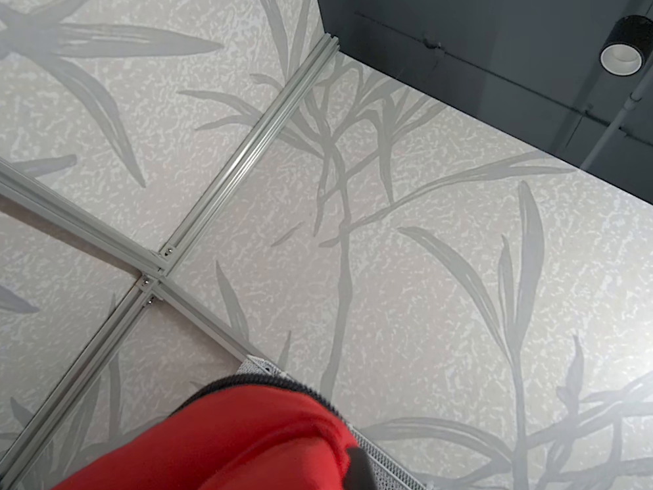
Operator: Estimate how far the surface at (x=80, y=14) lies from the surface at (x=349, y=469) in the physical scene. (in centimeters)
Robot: Approx. 57.7 cm
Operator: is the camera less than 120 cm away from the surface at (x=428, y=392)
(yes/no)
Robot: Yes
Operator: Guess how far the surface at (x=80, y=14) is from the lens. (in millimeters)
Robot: Approx. 500 mm
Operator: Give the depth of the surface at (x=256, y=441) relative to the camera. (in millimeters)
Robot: Approx. 95 mm
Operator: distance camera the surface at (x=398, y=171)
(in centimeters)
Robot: Approx. 83.6 cm
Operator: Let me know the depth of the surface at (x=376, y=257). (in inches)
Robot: Approx. 31.2 in
